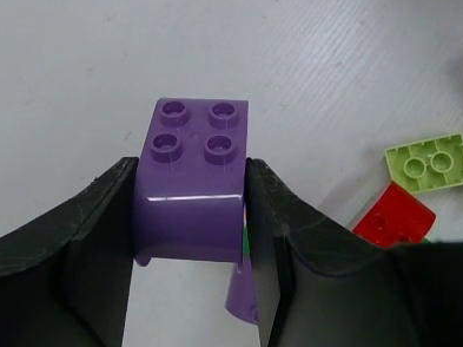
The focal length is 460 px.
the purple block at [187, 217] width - 3 cm
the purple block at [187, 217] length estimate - 5 cm
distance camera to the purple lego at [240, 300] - 26 cm
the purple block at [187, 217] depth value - 13 cm
